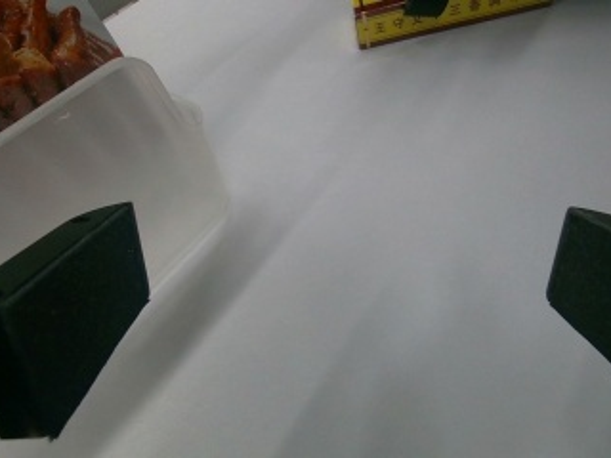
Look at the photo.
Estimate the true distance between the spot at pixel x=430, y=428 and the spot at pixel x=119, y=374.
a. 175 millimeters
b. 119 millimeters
b
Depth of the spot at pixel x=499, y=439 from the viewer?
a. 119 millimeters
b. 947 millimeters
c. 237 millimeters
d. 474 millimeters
a
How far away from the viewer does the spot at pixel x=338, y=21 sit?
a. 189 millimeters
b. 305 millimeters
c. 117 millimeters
b
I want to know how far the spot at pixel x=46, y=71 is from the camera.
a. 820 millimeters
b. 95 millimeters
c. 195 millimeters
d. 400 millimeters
c
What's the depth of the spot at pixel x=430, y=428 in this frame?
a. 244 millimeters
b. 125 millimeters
b
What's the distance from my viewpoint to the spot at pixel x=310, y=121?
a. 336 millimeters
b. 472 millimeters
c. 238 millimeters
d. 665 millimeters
c
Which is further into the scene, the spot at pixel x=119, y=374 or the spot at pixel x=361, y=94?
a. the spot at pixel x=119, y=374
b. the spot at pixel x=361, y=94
b
